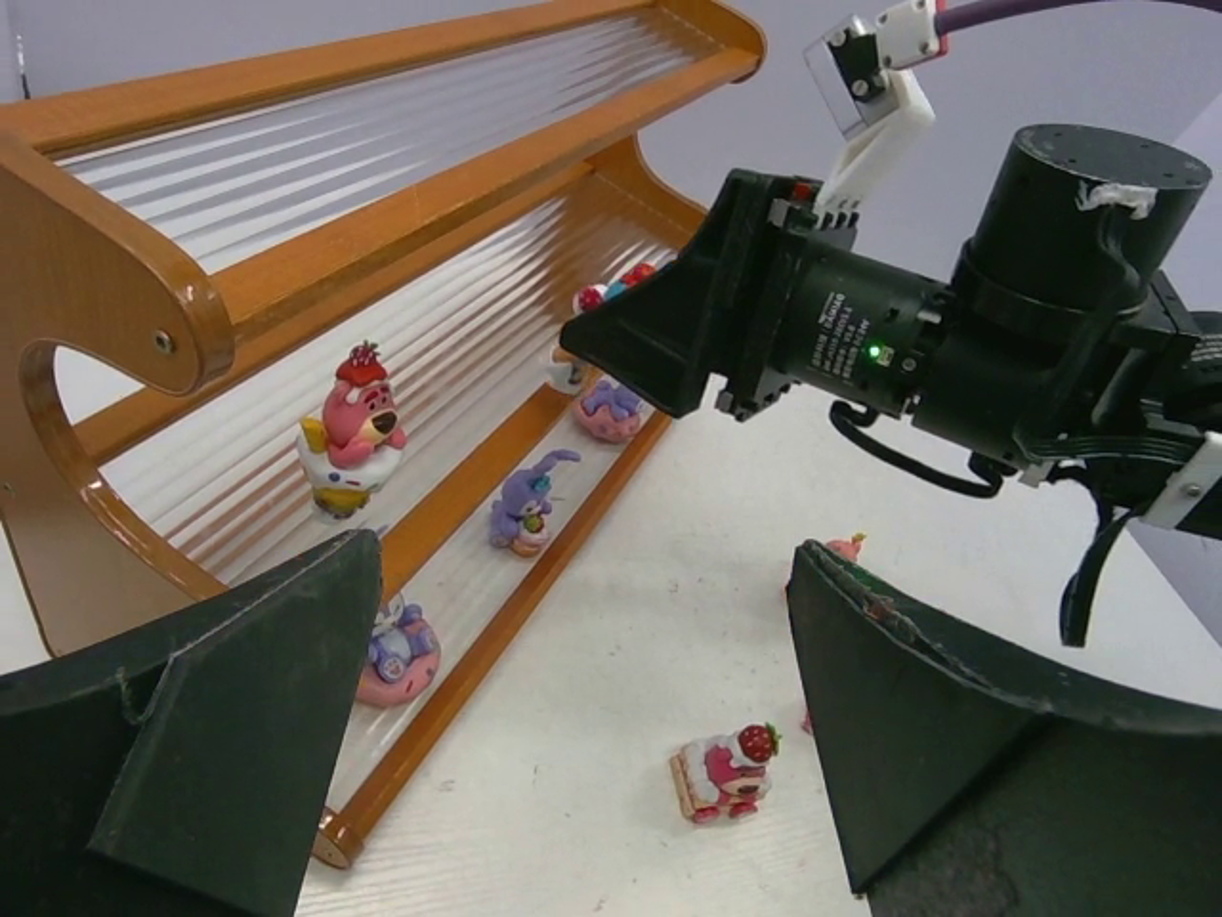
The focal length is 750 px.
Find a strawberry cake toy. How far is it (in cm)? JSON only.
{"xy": [350, 449], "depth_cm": 28.2}
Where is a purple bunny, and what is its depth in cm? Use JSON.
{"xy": [524, 491], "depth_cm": 50.5}
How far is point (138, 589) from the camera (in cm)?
27.7
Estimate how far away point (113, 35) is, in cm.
62.0
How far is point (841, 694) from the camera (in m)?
0.116
